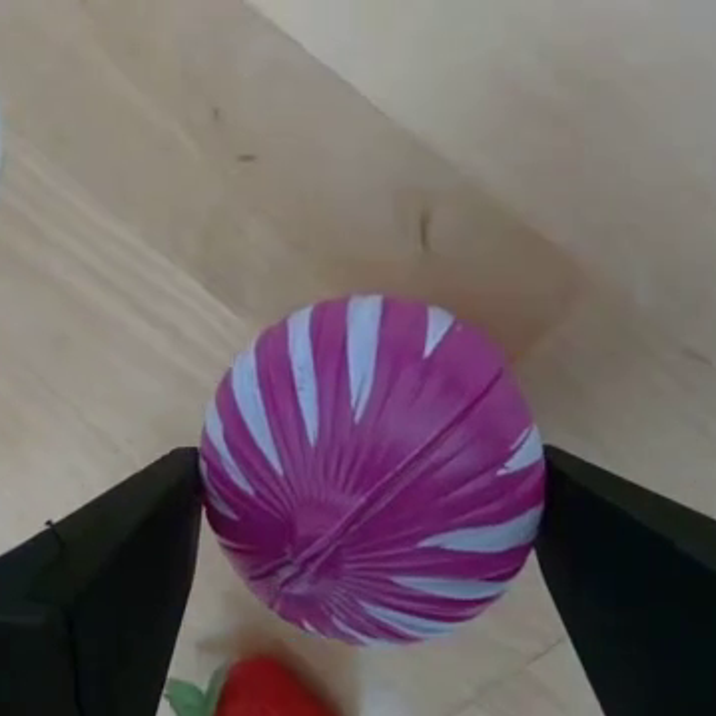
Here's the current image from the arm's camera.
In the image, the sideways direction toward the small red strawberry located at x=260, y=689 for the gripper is left.
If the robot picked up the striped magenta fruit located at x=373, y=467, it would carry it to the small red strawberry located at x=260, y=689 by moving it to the left in the frame.
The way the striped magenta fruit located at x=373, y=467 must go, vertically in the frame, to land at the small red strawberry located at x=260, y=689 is down.
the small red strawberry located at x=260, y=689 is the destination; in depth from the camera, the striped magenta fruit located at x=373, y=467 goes farther
